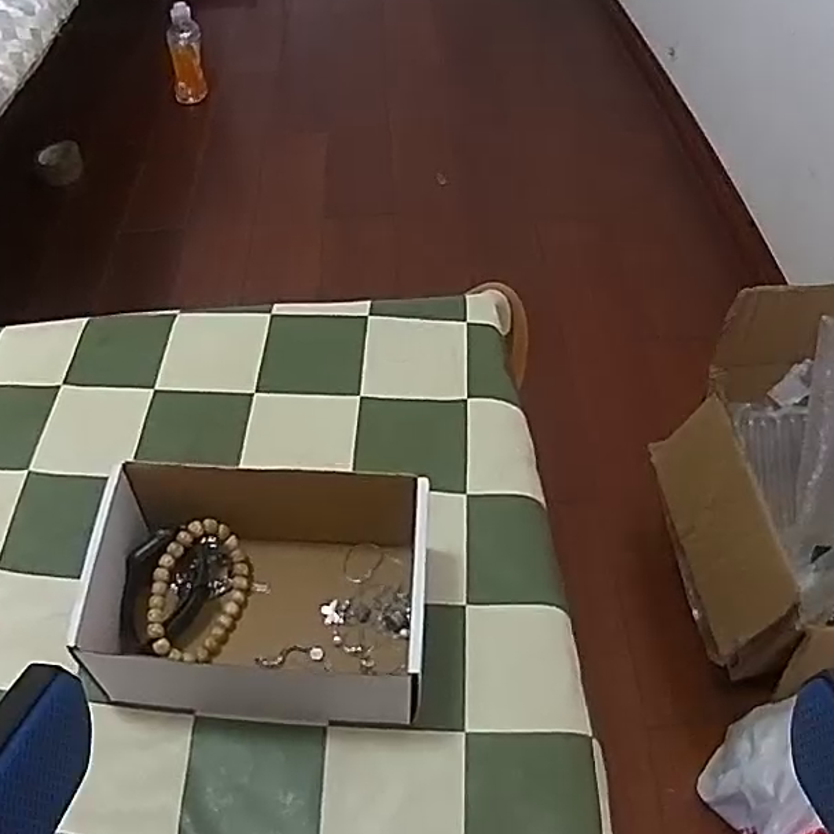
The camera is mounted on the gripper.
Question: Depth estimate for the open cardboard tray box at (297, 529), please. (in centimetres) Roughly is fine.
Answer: Around 50 cm.

